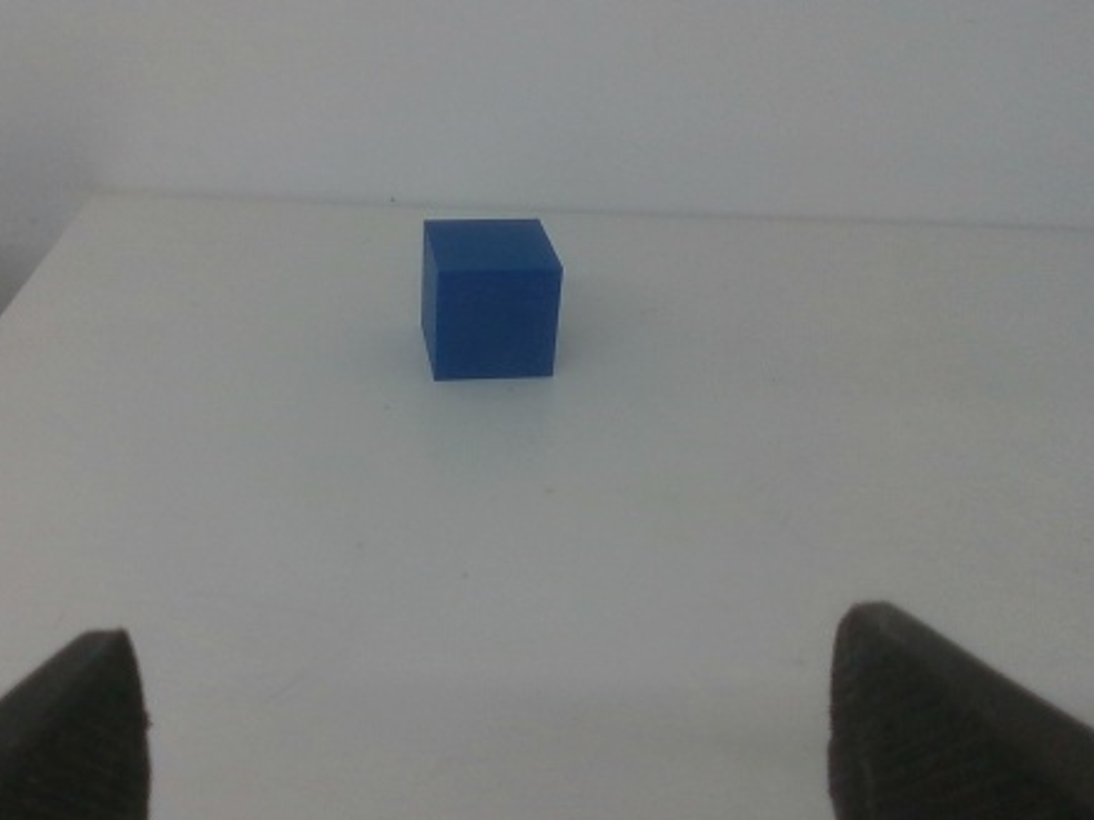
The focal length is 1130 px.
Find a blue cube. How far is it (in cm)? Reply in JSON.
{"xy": [492, 265], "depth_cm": 44.5}
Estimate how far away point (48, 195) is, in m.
0.636
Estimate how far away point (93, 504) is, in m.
0.401
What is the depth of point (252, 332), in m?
0.509
